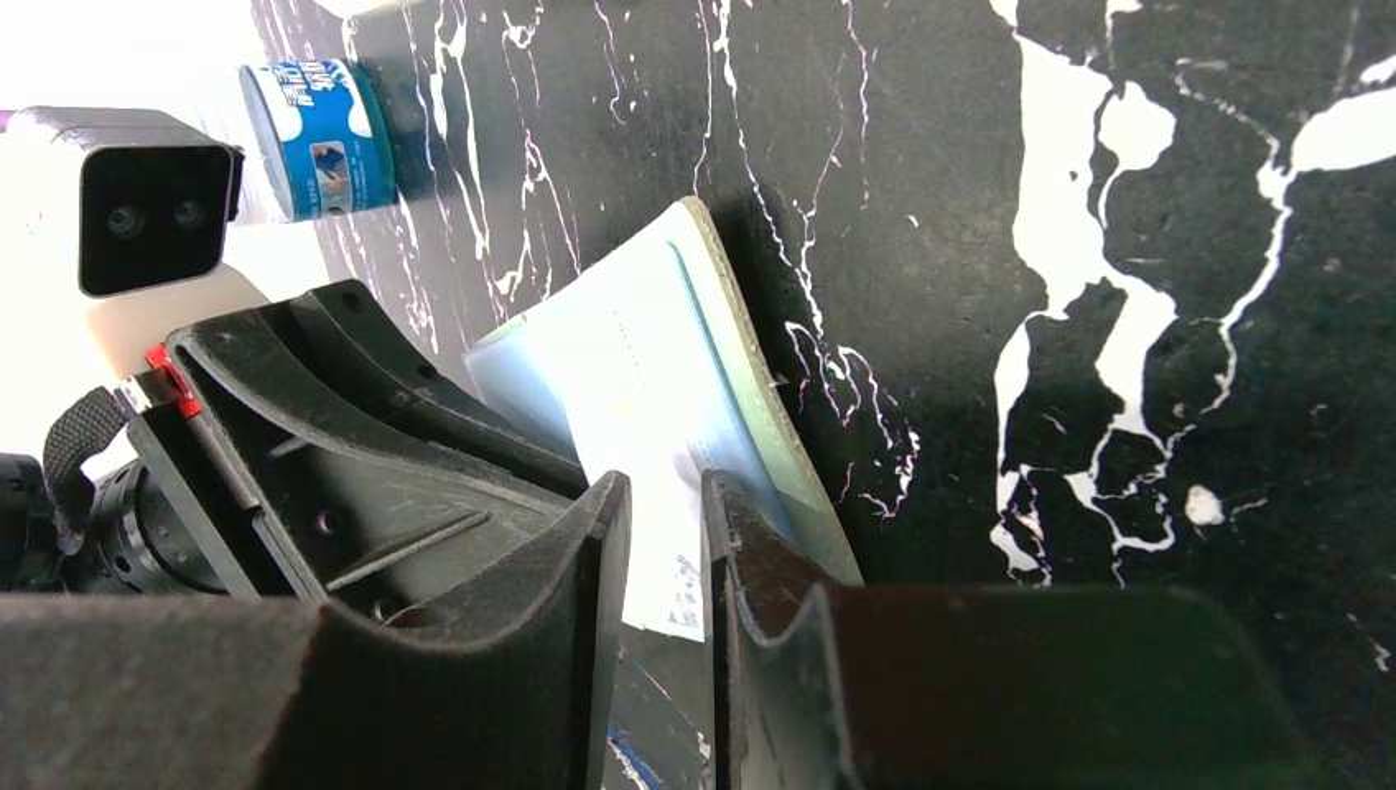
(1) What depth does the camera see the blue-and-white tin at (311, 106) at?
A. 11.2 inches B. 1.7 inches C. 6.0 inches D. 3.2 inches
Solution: A
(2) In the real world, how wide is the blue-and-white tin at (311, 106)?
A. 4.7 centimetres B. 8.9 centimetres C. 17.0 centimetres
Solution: A
